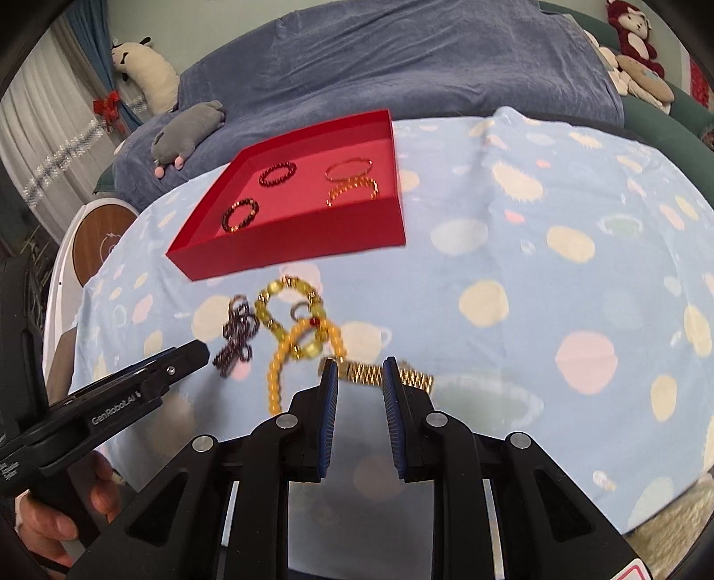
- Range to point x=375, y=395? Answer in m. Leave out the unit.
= 0.157
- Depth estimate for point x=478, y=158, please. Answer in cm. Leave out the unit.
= 26.5
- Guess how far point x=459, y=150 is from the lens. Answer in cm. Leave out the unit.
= 29.8
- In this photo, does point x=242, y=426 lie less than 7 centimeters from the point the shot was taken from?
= no
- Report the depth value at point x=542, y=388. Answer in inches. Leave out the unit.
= 5.0
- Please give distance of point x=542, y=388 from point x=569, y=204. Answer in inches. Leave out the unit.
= 7.6
